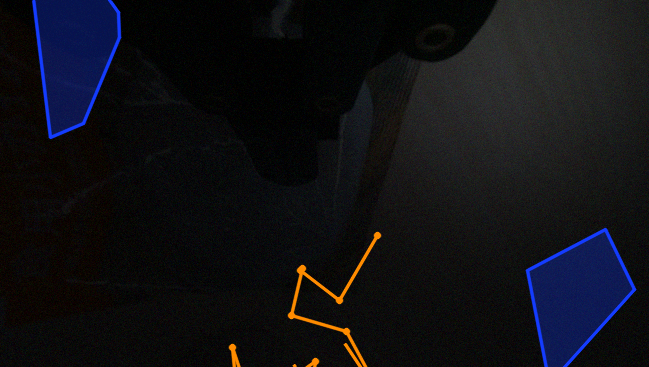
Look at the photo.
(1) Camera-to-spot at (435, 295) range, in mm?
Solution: About 172 millimetres.
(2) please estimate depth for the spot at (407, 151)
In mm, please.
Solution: About 142 millimetres.
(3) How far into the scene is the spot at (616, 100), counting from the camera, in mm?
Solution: About 139 millimetres.
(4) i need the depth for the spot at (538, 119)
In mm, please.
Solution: About 140 millimetres.
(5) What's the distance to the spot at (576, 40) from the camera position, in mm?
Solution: About 130 millimetres.
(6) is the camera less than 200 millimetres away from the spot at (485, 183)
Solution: Yes.
